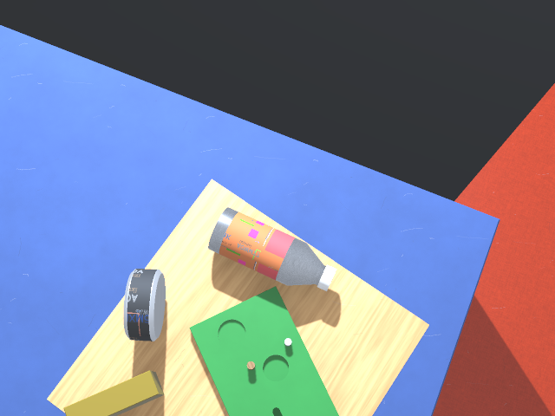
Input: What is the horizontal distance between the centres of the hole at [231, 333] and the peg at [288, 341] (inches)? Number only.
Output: 3
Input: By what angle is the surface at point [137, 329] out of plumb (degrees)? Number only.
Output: 39
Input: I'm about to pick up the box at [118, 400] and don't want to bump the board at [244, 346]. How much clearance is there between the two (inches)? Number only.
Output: 2
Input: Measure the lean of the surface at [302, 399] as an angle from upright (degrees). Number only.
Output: 90
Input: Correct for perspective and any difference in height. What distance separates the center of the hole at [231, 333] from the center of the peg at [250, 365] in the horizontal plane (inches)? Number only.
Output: 2
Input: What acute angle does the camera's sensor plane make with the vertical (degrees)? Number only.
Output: 75
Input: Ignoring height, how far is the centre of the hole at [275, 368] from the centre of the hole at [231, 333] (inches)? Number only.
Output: 3
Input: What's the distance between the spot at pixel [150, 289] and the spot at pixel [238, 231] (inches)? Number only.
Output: 5
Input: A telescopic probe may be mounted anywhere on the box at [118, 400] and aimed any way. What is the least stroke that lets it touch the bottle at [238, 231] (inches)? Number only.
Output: 6
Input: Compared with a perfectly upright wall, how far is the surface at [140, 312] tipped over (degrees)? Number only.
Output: 70
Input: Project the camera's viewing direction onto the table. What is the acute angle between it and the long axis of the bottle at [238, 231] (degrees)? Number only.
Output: 65
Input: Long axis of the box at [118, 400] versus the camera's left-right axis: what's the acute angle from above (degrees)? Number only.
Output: 23
